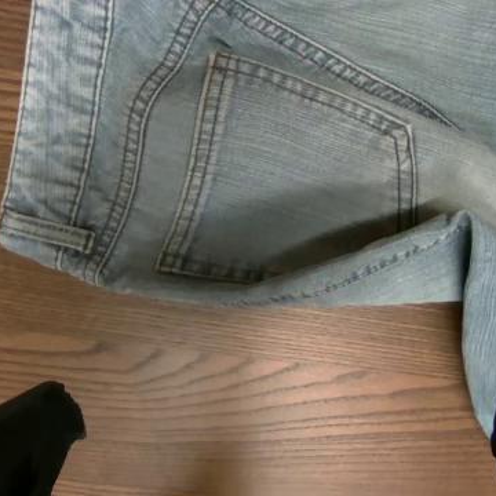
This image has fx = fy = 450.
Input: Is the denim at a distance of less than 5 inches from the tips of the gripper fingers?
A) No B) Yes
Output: A) No
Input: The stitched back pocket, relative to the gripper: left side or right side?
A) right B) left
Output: A) right
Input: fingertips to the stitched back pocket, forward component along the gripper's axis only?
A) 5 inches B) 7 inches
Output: B) 7 inches
